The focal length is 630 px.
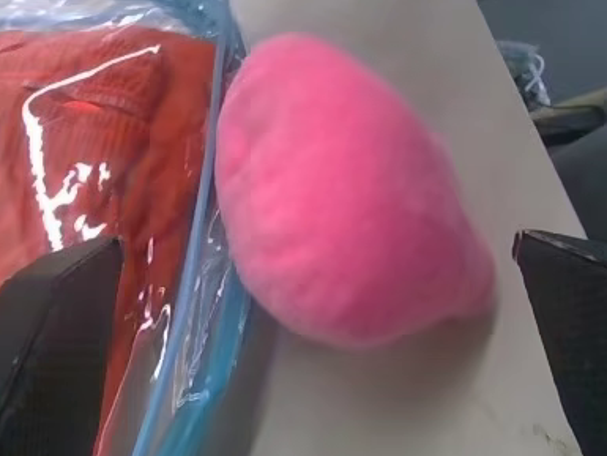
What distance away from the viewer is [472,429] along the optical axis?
0.623 feet

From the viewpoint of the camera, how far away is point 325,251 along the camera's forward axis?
0.138 m

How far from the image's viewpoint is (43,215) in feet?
0.612

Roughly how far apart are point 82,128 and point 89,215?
0.033m

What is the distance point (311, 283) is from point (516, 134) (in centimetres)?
14.1

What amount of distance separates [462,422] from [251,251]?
0.298ft

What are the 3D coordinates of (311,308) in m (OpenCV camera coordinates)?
(0.001, 0.018, 0.143)

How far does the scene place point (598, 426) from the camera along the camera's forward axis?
8.1 centimetres

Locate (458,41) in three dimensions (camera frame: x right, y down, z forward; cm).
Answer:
(6.7, -8.1, 27.4)

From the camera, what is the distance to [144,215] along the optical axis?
0.189 meters

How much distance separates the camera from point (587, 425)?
0.275 ft

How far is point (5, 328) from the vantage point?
0.065 metres

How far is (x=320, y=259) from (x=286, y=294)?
0.012 metres

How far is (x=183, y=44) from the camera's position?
0.223 meters

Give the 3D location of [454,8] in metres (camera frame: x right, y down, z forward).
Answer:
(0.068, -0.100, 0.284)

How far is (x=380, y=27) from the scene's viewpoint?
0.922ft
